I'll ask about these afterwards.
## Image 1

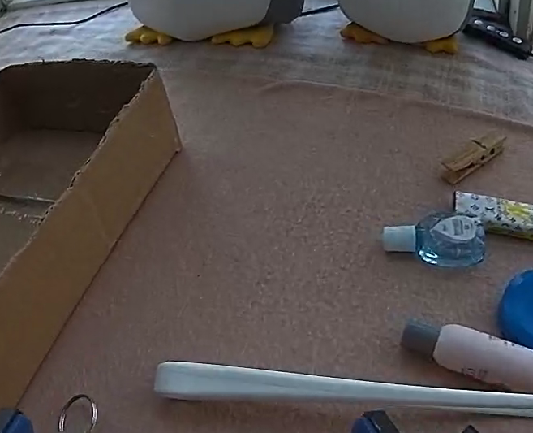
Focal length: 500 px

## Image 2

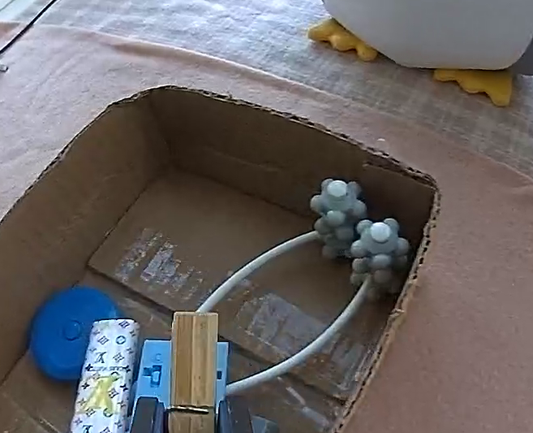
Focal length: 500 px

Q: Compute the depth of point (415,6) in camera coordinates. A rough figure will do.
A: 12 in
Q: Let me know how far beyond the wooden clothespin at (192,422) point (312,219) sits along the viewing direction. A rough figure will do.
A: 6 in
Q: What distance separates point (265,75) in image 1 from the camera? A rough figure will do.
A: 16 in
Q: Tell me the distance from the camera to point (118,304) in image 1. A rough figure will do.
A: 10 in
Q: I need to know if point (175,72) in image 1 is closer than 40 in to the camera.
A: yes
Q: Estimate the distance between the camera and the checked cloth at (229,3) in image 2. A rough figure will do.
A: 16 in
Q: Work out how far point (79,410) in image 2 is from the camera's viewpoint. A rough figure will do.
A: 7 in
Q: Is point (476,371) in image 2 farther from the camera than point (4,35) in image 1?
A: no
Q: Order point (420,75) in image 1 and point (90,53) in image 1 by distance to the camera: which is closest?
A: point (420,75) in image 1
